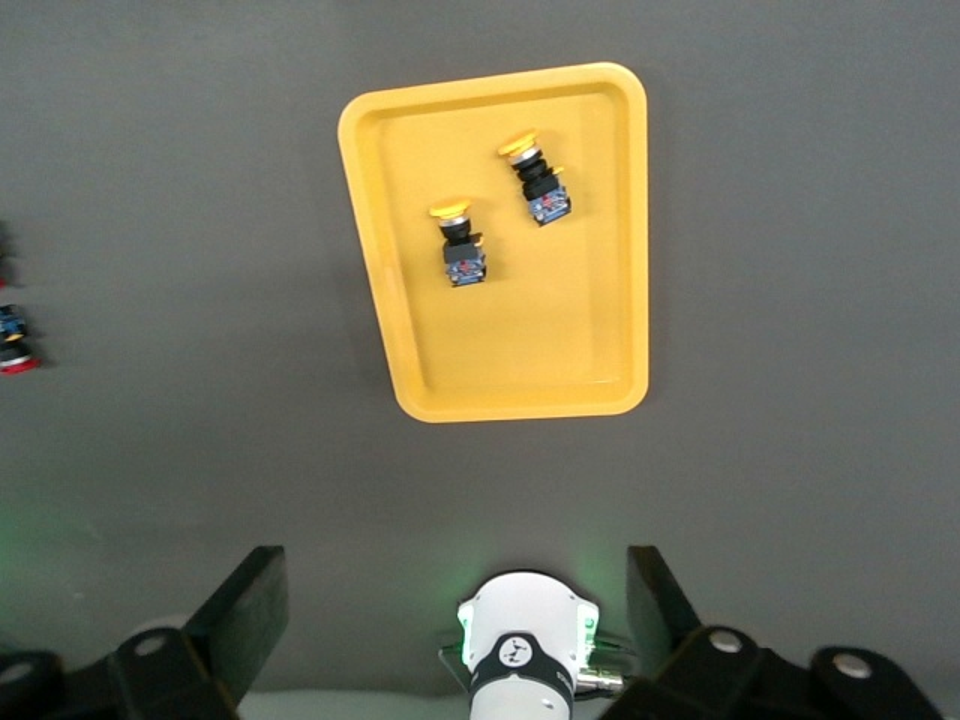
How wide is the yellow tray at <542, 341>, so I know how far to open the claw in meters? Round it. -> 0.26 meters
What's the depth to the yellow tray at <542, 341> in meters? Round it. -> 0.61 meters
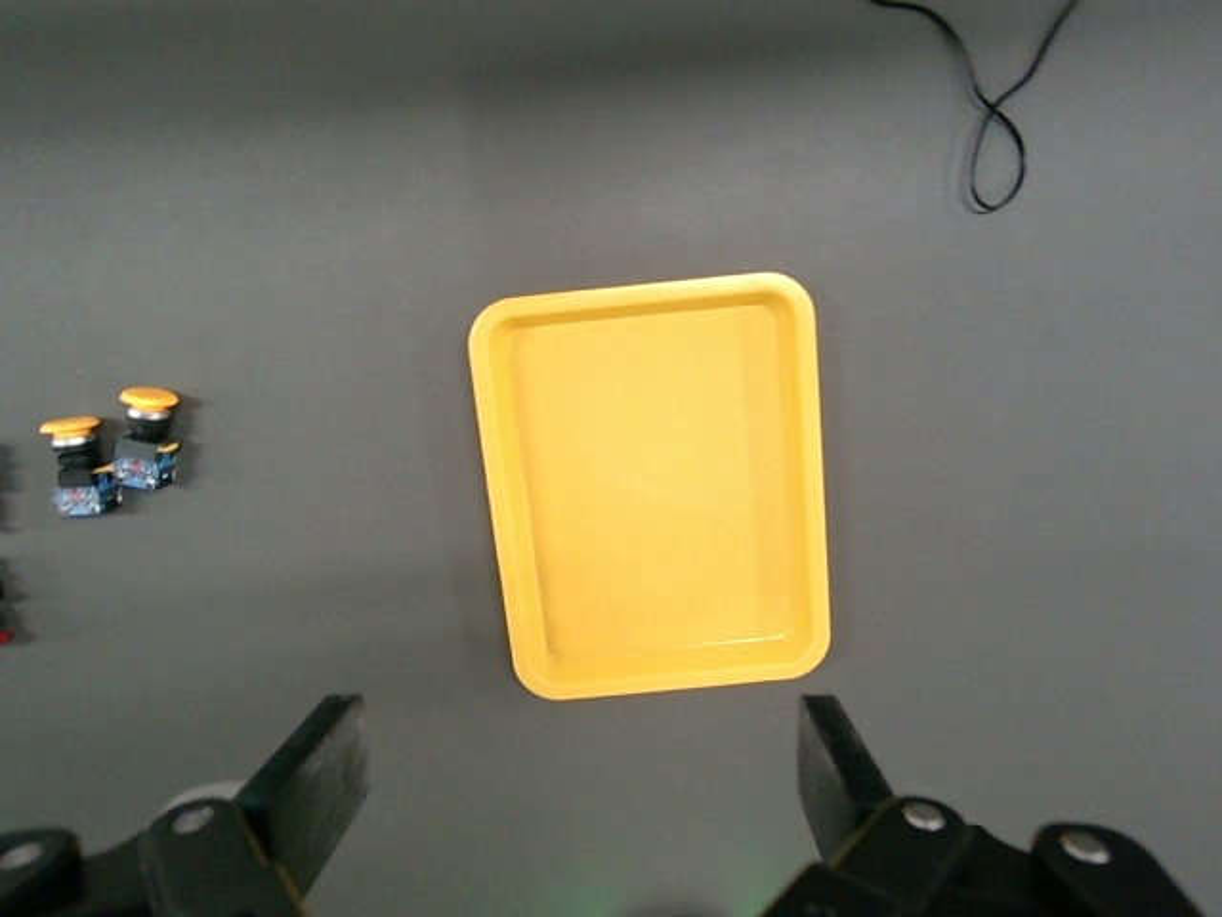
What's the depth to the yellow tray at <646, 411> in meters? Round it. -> 0.60 meters
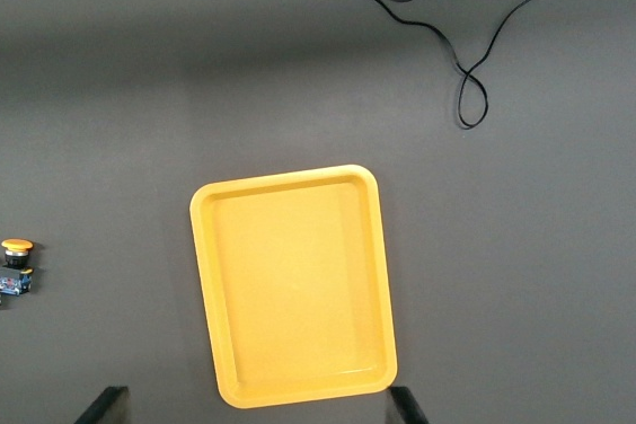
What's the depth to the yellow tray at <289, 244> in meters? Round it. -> 0.64 meters
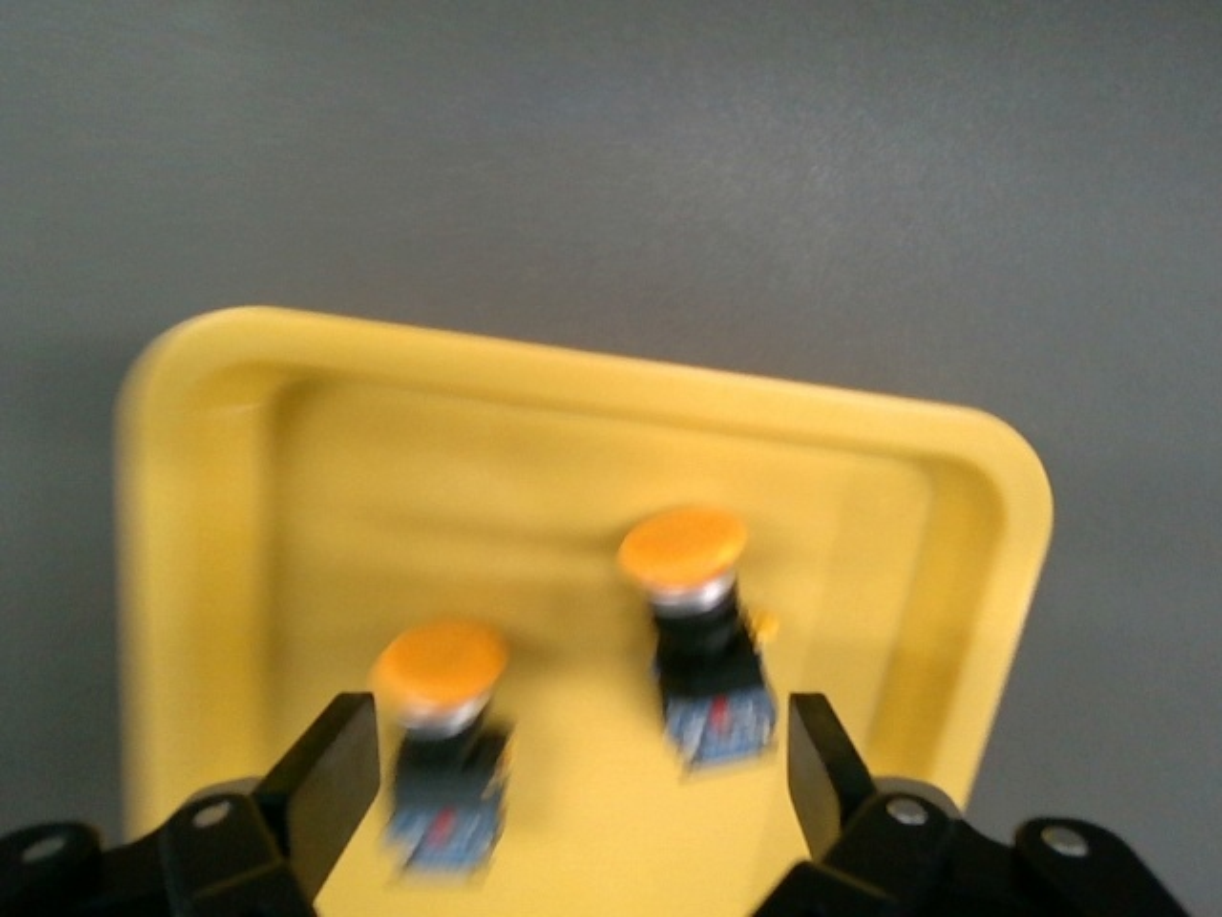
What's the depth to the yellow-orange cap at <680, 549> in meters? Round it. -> 0.23 meters
